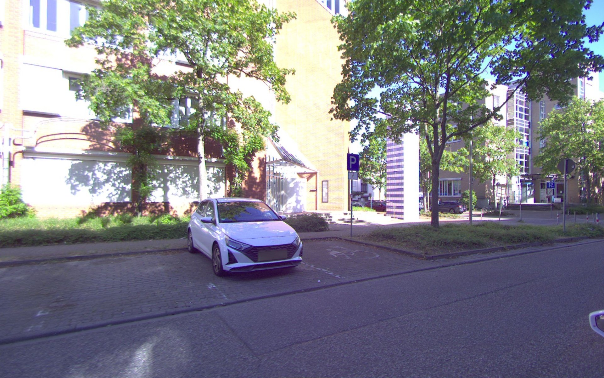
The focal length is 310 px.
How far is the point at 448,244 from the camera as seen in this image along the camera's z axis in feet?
29.7

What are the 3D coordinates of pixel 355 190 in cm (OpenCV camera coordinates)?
(1021, -17, 6165)

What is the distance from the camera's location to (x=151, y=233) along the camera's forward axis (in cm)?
1074

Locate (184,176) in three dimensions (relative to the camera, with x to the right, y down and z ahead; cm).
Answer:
(-639, -75, 1646)

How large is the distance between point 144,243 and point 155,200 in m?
7.52

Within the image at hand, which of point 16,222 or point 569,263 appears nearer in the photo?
point 569,263

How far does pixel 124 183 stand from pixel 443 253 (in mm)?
14332

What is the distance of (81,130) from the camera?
550 inches

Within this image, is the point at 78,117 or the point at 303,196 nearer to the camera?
the point at 78,117

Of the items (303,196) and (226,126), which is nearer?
(226,126)

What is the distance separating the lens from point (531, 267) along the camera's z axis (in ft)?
22.6

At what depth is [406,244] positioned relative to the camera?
908cm

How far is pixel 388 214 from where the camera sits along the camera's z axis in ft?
76.7

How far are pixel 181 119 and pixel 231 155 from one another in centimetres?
341

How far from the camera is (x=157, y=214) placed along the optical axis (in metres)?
14.5

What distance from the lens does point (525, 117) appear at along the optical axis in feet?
150

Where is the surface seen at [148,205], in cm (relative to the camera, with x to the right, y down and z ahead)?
(-775, 69, 1537)

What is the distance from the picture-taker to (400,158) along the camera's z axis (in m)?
22.6

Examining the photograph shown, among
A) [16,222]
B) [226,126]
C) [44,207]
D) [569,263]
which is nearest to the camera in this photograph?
[569,263]

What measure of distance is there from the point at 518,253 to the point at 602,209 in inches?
1342

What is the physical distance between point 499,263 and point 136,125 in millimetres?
15608

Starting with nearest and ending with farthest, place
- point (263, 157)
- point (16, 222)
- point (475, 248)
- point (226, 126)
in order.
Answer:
point (475, 248) < point (16, 222) < point (226, 126) < point (263, 157)

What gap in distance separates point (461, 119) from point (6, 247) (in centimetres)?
1531
